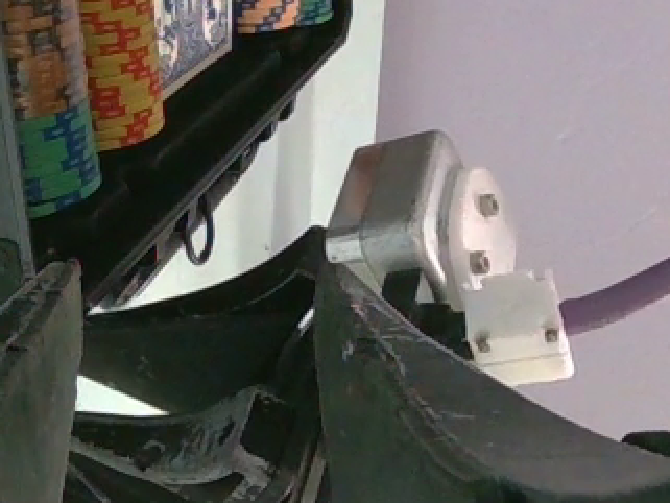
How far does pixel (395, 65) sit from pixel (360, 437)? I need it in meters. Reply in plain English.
The vector from pixel (360, 437) to pixel (395, 65) has a length of 0.78 m.
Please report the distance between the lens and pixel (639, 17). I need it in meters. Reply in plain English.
The estimated depth of pixel (639, 17) from the camera is 0.80 m.
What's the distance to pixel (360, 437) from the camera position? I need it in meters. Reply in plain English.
From where the picture was taken, pixel (360, 437) is about 0.11 m away.
